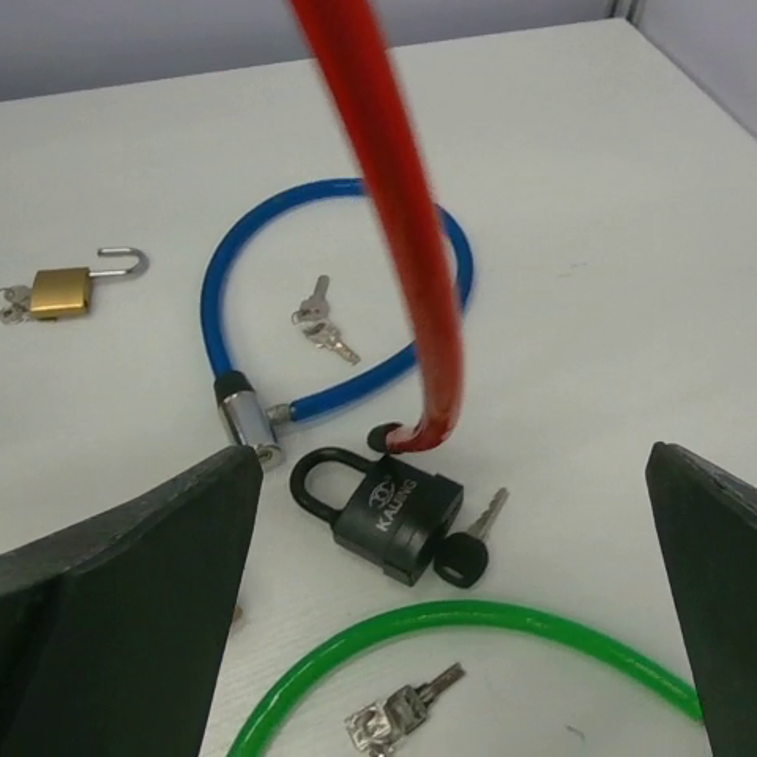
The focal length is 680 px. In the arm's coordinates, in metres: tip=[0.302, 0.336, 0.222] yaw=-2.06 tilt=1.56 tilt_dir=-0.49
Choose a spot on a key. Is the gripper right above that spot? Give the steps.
Key: at (461, 551)
Going straight down, the gripper lands at: (413, 698)
Offset right in the image ≈ 0.021 m
Offset up in the image ≈ 0.070 m
Image right, in the arm's axes = (cos(yaw), sin(yaw)) = (cos(-2.06), sin(-2.06)) = (-0.470, -0.883)
Image up, in the arm's axes = (-sin(yaw), cos(yaw)) = (0.883, -0.470)
Move = offset right × image right + offset up × image up = 0.021 × (-0.470, -0.883) + 0.070 × (0.883, -0.470) = (0.052, -0.051) m
Target = tip + move = (0.302, 0.336) + (0.052, -0.051) = (0.354, 0.285) m
Length of the move = √(0.052² + (-0.051)²) = 0.073 m
Lined up (within 0.02 m)? 0.073 ≥ 0.02, so no
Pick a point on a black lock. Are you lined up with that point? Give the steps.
Black lock: at (396, 516)
Going straight down, the gripper lands at: (413, 698)
Offset right in the image ≈ -0.012 m
Offset up in the image ≈ 0.078 m
Image right, in the arm's axes = (cos(yaw), sin(yaw)) = (cos(-2.06), sin(-2.06)) = (-0.470, -0.883)
Image up, in the arm's axes = (-sin(yaw), cos(yaw)) = (0.883, -0.470)
Move = offset right × image right + offset up × image up = -0.012 × (-0.470, -0.883) + 0.078 × (0.883, -0.470) = (0.075, -0.026) m
Target = tip + move = (0.302, 0.336) + (0.075, -0.026) = (0.377, 0.310) m
Length of the move = √(0.075² + (-0.026)²) = 0.079 m
Lined up (within 0.02 m)? 0.079 ≥ 0.02, so no
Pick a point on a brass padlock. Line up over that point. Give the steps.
Brass padlock: at (57, 298)
Going straight down, the gripper lands at: (413, 698)
Offset right in the image ≈ -0.234 m
Offset up in the image ≈ 0.227 m
Image right, in the arm's axes = (cos(yaw), sin(yaw)) = (cos(-2.06), sin(-2.06)) = (-0.470, -0.883)
Image up, in the arm's axes = (-sin(yaw), cos(yaw)) = (0.883, -0.470)
Move = offset right × image right + offset up × image up = -0.234 × (-0.470, -0.883) + 0.227 × (0.883, -0.470) = (0.310, 0.100) m
Target = tip + move = (0.302, 0.336) + (0.310, 0.100) = (0.612, 0.436) m
Length of the move = √(0.310² + 0.100²) = 0.326 m
Lined up before the move (within 0.02 m)? 0.326 ≥ 0.02, so no
